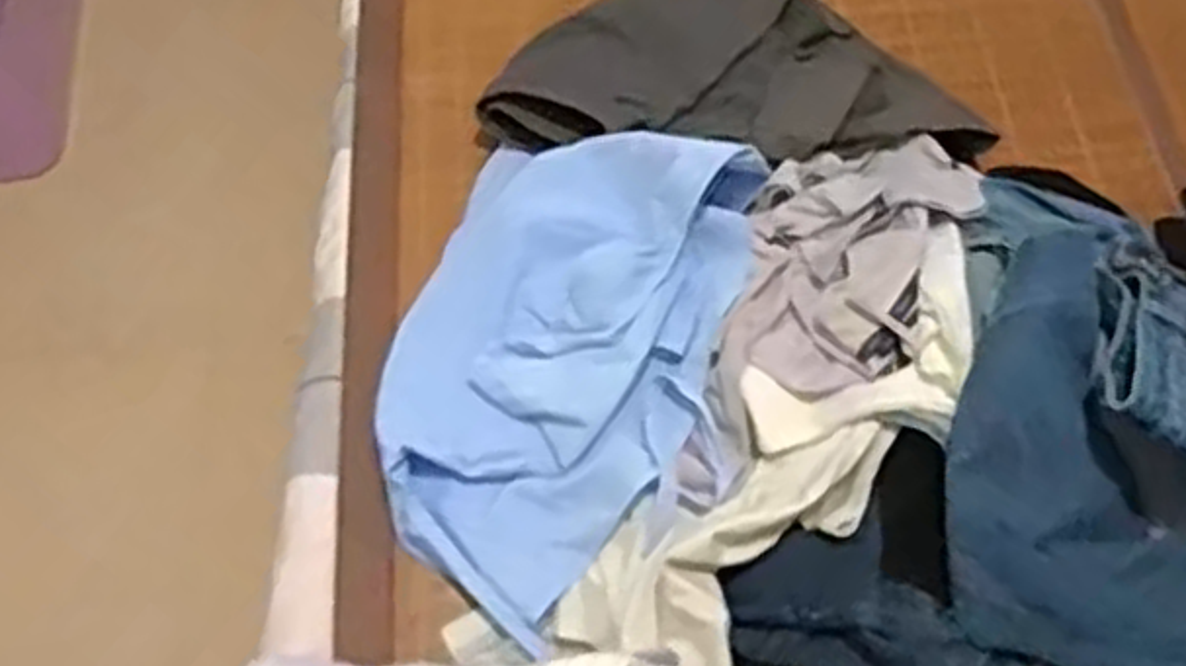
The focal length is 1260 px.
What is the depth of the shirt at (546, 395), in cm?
95.4
